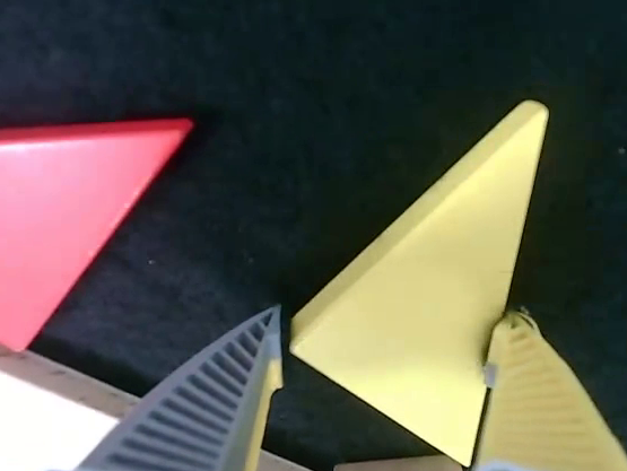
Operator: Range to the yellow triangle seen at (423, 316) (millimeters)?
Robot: Approximately 123 mm.
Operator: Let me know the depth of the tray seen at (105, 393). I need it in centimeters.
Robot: Approximately 13.6 cm.
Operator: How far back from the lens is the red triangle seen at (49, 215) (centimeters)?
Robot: Roughly 11.0 cm from the viewpoint.
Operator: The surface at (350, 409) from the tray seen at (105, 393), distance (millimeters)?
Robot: Straight line: 66 mm.
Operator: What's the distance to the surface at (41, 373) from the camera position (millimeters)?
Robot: 130 mm, roughly.
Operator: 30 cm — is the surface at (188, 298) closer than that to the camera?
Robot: yes
